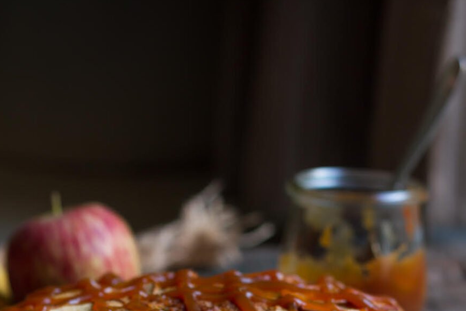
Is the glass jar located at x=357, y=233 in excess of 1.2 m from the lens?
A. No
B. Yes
A.

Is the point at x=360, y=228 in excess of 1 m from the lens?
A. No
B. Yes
A.

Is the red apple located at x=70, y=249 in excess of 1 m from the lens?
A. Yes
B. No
B.

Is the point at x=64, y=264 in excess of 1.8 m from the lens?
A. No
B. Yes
A.

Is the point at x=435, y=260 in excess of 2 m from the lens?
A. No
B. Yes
A.

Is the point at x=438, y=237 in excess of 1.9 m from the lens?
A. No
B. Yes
A.

